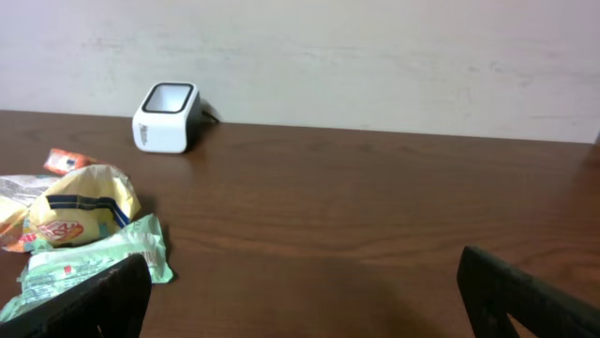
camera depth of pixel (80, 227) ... 28.3 cm.
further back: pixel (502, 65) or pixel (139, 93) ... Pixel (139, 93).
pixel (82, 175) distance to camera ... 28.7 cm.
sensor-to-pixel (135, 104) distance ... 61.4 cm.
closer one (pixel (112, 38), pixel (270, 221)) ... Pixel (270, 221).
